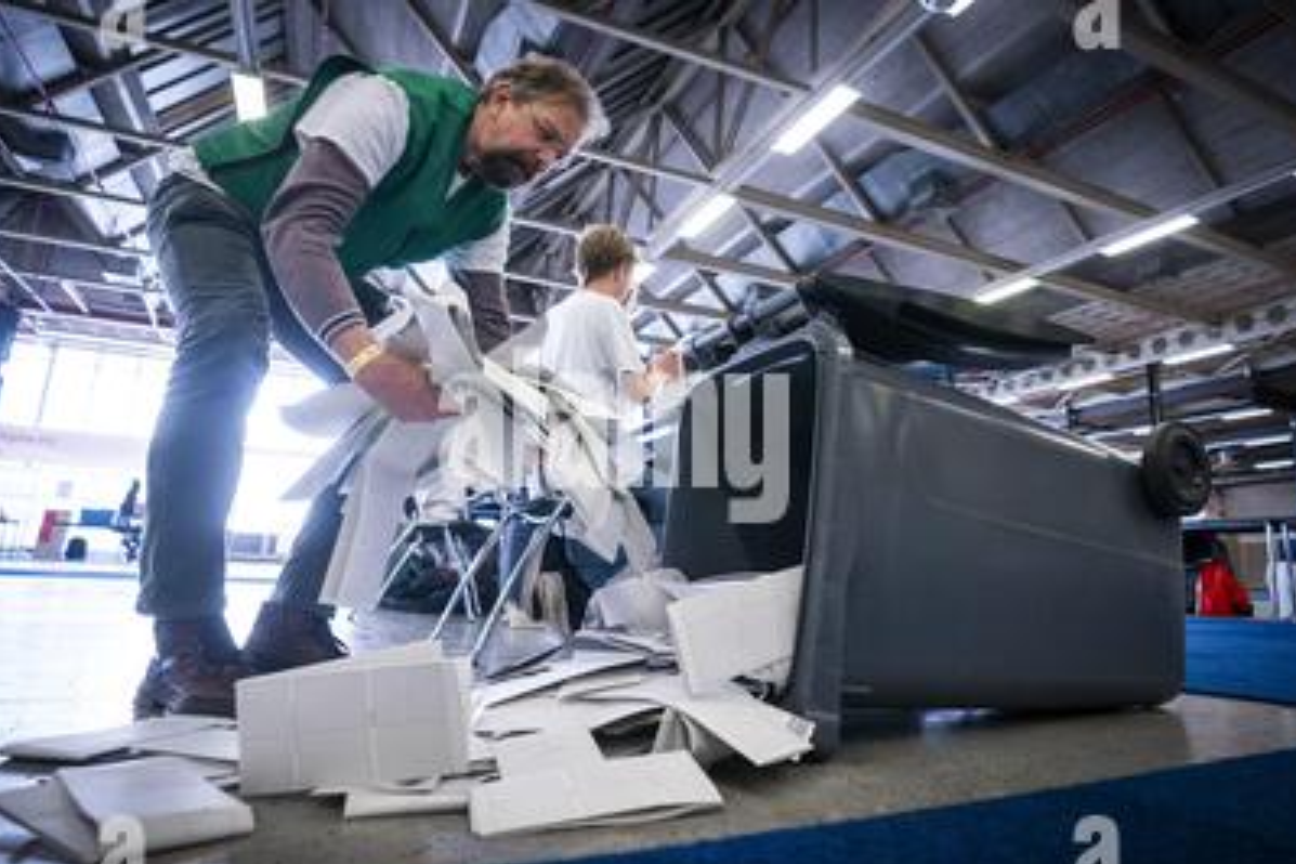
Q: Find the true width of the grey wheeled bin at x=937, y=547. In metres, please.
A: 0.63 m
Q: What's the range from the camera to the pile of ballot papers at x=456, y=732? In metres, please.
A: 1.06 m
Q: So how far is the ballot paper at x=125, y=800 from the bin lid at x=937, y=326? In metres, please.
A: 1.38 m
